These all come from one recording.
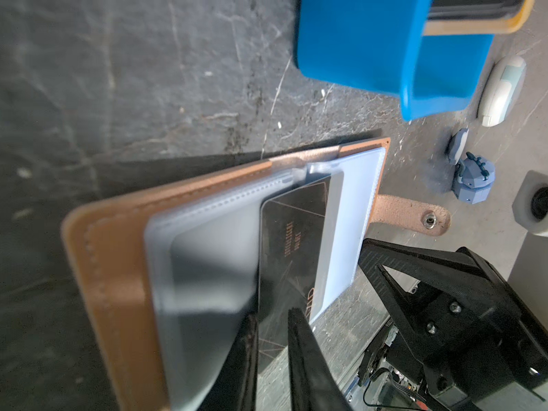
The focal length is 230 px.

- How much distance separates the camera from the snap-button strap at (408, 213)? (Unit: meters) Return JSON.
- {"estimate_m": 0.166}
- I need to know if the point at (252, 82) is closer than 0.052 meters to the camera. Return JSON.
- {"estimate": false}
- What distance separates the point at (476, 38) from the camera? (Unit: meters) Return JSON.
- {"estimate_m": 0.098}
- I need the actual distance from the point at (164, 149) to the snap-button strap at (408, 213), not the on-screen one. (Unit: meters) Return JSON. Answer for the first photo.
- {"estimate_m": 0.166}
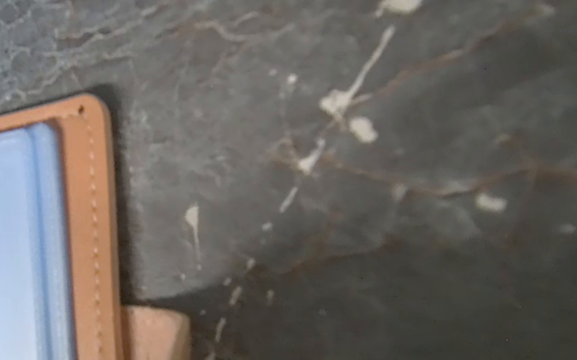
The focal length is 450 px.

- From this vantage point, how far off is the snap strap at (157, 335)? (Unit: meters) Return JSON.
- {"estimate_m": 0.083}
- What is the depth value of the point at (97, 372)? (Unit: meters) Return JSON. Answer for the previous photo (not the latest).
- {"estimate_m": 0.067}
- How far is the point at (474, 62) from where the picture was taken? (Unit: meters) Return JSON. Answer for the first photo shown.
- {"estimate_m": 0.101}
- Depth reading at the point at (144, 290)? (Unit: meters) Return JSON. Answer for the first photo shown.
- {"estimate_m": 0.060}
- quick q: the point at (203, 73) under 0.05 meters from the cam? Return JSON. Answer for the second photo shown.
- {"estimate": false}
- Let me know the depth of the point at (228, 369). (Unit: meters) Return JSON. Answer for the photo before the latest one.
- {"estimate_m": 0.071}
